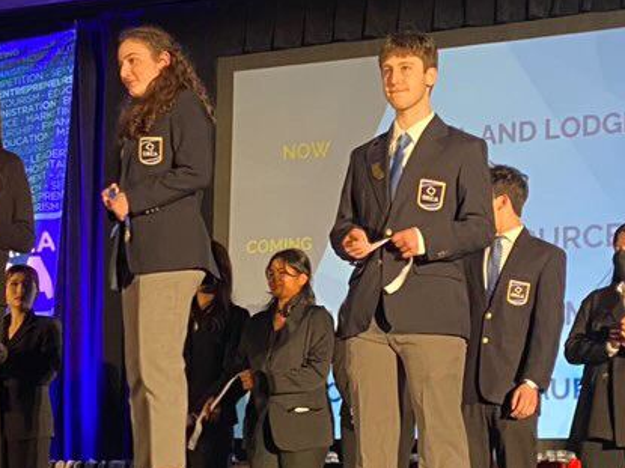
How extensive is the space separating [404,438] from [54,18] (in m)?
4.20

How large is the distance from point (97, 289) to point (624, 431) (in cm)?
430

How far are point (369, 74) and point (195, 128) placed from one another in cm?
386

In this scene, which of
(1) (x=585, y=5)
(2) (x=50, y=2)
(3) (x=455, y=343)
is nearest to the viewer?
(3) (x=455, y=343)

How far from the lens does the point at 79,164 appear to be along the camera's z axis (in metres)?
8.32

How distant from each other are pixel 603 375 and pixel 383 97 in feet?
10.4

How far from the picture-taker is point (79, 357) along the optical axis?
319 inches

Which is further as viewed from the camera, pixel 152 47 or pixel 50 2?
pixel 50 2

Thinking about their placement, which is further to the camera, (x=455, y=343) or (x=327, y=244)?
(x=327, y=244)

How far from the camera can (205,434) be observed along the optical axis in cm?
602

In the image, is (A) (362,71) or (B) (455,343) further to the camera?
(A) (362,71)

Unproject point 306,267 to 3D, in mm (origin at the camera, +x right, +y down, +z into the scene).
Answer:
(-23, 128, 5812)

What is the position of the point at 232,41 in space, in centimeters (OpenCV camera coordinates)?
(-43, -103, 816)

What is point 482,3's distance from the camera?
7456mm

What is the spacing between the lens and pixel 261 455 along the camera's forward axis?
18.4 ft

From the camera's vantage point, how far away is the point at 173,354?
3825mm

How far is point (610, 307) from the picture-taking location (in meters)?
4.75

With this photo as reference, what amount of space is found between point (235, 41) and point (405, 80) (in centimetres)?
465

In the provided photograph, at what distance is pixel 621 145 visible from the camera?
681 cm

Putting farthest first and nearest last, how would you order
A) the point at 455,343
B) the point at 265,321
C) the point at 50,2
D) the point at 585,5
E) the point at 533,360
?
the point at 50,2
the point at 585,5
the point at 265,321
the point at 533,360
the point at 455,343

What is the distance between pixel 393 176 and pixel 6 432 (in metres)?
2.90

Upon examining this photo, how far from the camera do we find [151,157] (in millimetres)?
3840

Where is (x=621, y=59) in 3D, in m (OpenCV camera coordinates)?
(1.41, -0.80, 6.94)
